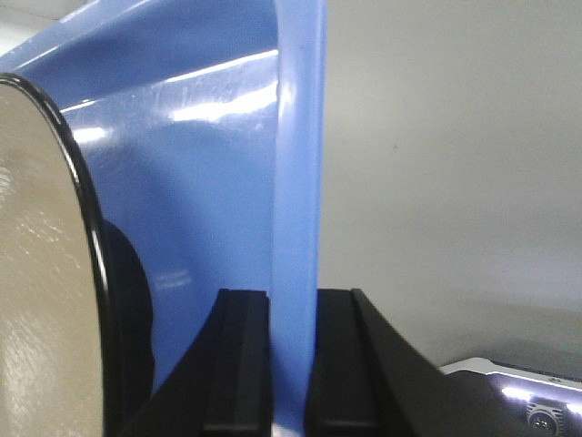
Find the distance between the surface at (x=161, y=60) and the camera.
~19.5 centimetres
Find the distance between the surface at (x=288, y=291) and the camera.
~10.4 centimetres
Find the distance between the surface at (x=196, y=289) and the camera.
~19.0 centimetres
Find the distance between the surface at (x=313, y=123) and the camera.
~11.8 centimetres
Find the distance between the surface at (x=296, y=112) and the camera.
~11.9 centimetres
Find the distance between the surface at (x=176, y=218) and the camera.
~19.9 centimetres
